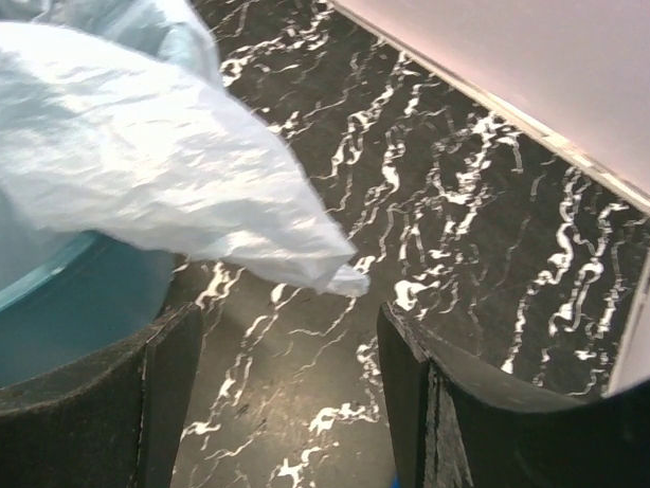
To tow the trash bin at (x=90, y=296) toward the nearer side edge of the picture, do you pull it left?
yes
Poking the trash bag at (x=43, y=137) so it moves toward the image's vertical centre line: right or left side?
left
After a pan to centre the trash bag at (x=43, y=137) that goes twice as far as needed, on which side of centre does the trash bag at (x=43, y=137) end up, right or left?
right
